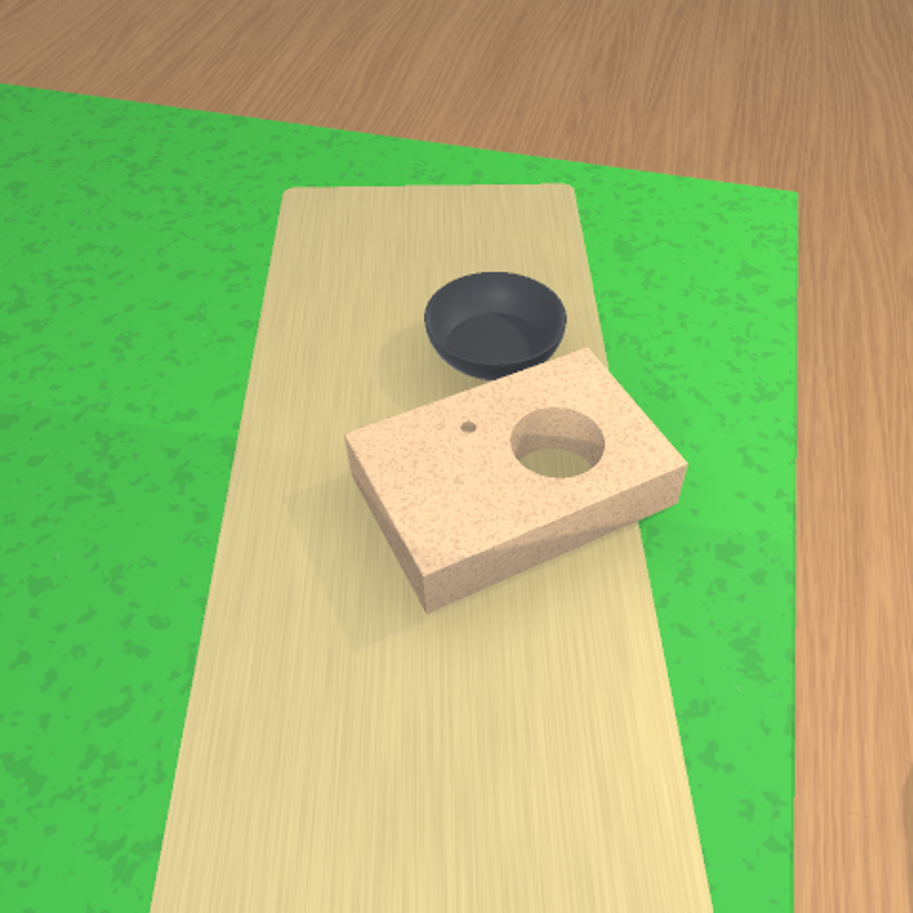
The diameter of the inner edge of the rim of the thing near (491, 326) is 83 mm.
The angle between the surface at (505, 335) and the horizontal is 0 deg.
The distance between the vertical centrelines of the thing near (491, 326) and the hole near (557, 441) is 109 mm.
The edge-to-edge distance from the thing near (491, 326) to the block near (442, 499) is 8 mm.
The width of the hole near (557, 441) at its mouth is 50 mm.
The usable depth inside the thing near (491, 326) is 23 mm.
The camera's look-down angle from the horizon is 49 deg.
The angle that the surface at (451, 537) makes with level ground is 0 deg.
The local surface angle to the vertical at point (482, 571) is 0 deg.
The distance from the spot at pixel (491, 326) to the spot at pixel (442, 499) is 165 mm.
